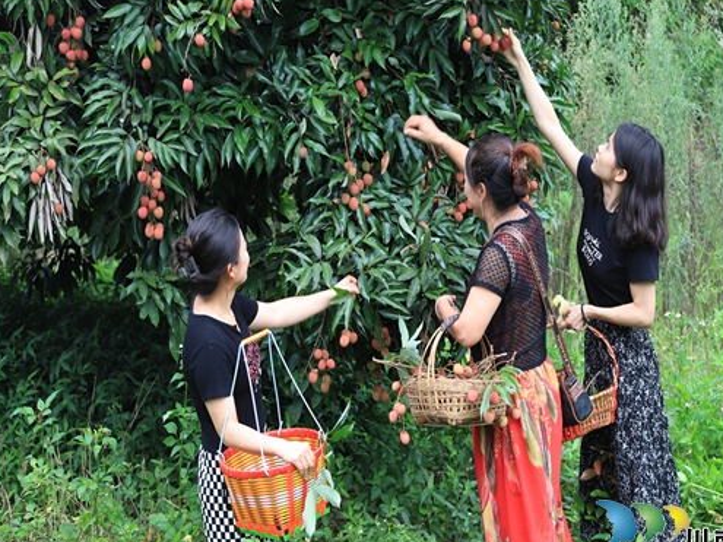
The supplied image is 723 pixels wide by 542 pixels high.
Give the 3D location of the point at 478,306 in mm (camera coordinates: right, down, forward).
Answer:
(314, 94, 2512)

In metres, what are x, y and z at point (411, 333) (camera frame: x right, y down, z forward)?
(0.16, 0.21, 3.06)

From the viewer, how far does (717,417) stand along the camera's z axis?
4132mm

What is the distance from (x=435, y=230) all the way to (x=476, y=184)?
20.8 inches

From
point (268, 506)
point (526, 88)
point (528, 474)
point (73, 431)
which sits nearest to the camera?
point (268, 506)

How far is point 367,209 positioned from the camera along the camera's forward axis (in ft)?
9.97

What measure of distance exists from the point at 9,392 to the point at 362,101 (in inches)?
87.3

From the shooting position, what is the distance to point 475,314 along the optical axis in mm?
2508

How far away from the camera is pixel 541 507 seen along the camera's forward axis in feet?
8.69

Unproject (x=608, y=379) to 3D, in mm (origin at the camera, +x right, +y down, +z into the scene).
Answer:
(830, 364, 3142)

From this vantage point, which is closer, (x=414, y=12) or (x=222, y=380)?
(x=222, y=380)

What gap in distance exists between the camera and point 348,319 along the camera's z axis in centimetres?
281

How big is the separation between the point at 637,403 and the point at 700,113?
12.4 feet

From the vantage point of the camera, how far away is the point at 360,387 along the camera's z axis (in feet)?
13.9

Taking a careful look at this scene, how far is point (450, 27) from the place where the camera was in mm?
3083

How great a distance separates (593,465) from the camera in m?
3.32

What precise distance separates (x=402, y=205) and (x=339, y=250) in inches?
11.0

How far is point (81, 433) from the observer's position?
13.4ft

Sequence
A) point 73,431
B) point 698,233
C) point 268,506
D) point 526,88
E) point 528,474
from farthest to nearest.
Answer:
point 698,233 > point 73,431 > point 526,88 > point 528,474 > point 268,506

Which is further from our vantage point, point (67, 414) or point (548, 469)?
point (67, 414)

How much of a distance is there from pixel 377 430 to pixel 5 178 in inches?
75.1

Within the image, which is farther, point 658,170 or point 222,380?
point 658,170

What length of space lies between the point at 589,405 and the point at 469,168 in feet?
2.77
